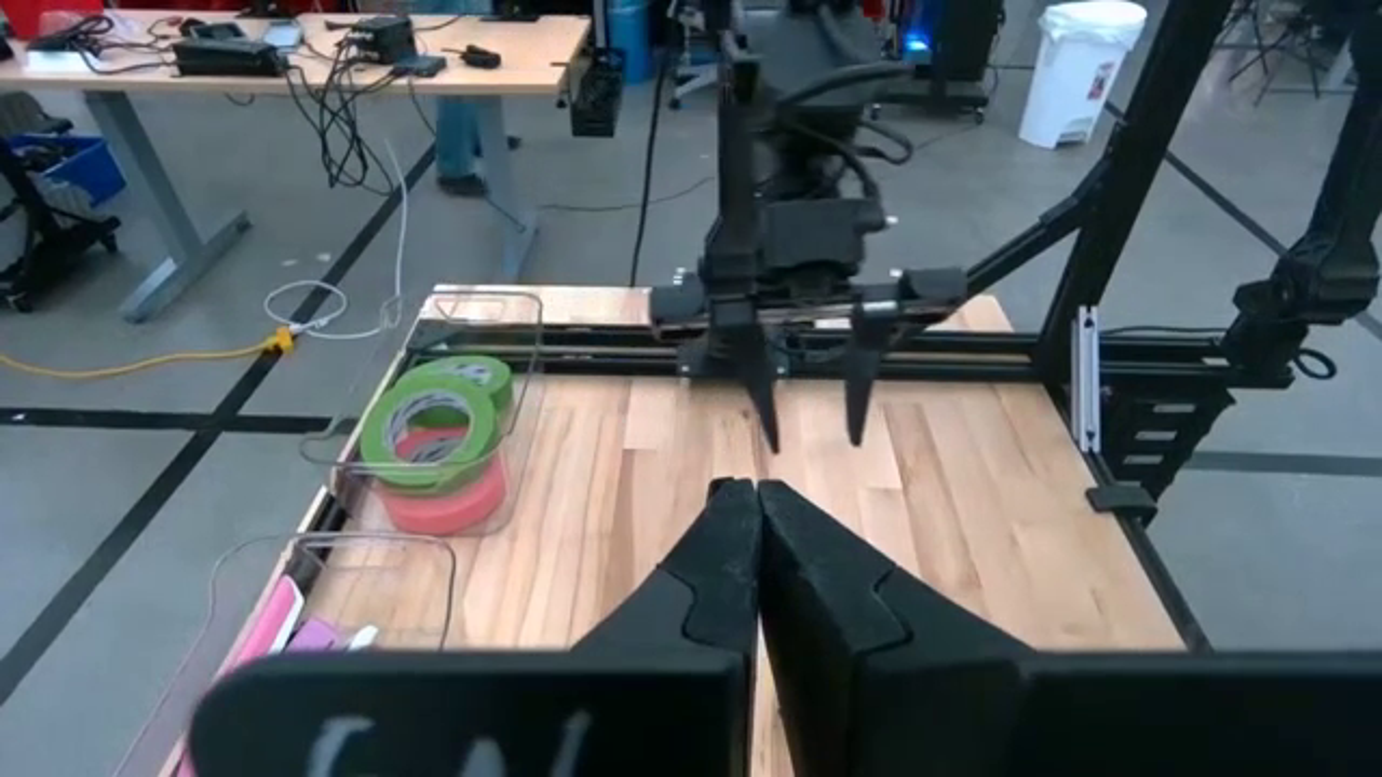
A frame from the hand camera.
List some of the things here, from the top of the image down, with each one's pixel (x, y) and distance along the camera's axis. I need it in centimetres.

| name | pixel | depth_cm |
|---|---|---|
| white trash can | [1085, 46] | 323.3 |
| wooden desk | [538, 55] | 204.5 |
| blue plastic bin | [93, 169] | 275.9 |
| green tape roll | [491, 374] | 75.8 |
| green tape roll | [400, 406] | 67.2 |
| clear plastic container | [435, 437] | 69.5 |
| wooden desk | [977, 491] | 68.3 |
| red tape roll | [456, 512] | 62.6 |
| clear plastic container | [398, 590] | 59.0 |
| pink marker | [275, 624] | 49.4 |

